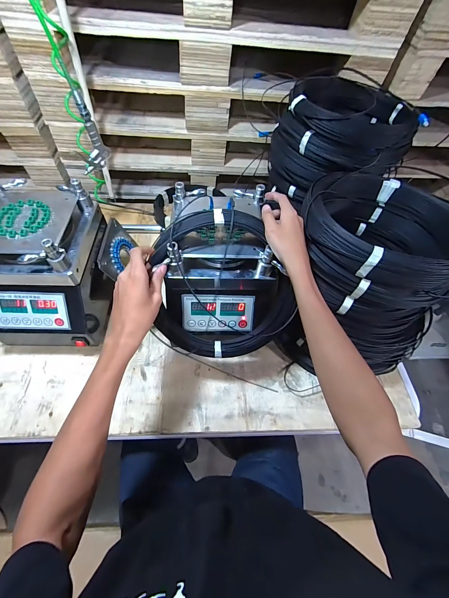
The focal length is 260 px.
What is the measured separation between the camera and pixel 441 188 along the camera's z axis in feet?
3.490

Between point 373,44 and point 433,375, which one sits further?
point 433,375

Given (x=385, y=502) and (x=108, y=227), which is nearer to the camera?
(x=385, y=502)

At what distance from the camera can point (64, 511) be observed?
1.016ft

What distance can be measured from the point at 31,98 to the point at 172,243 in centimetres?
77.8

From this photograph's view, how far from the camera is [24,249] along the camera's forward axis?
0.460 meters

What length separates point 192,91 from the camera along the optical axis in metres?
0.732

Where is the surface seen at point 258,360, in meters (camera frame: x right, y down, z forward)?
(0.085, 0.152, 0.667)

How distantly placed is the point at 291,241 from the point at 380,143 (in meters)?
0.326

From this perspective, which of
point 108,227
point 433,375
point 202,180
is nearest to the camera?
point 108,227

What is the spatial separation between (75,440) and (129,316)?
0.170 meters

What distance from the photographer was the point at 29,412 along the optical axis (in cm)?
57.1

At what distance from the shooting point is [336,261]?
0.461 metres

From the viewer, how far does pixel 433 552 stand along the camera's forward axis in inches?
9.28

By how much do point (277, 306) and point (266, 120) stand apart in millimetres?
722

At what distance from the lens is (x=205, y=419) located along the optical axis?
595mm

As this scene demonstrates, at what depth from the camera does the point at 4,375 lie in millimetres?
604

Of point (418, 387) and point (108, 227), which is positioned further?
point (418, 387)

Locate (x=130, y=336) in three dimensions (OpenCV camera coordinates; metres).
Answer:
(-0.137, 0.053, 0.376)

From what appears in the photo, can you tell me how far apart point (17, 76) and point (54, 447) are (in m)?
0.982

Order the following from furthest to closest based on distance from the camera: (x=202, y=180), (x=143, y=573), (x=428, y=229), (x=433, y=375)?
(x=433, y=375)
(x=202, y=180)
(x=428, y=229)
(x=143, y=573)

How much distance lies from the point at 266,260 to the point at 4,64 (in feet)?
3.007

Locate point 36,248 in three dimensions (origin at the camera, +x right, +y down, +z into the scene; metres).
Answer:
(-0.347, -0.095, 0.460)
